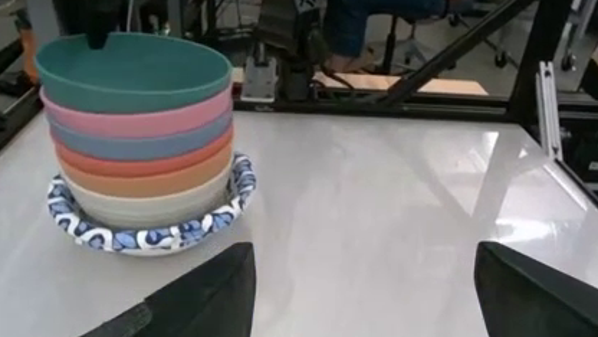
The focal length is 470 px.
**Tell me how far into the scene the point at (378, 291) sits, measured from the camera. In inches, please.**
around 17.8 inches

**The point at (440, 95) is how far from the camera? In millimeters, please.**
around 885 millimeters

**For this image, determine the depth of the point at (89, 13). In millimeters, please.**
around 407 millimeters

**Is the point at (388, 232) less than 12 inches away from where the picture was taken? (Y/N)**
N

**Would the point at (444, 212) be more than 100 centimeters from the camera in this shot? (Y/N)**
N

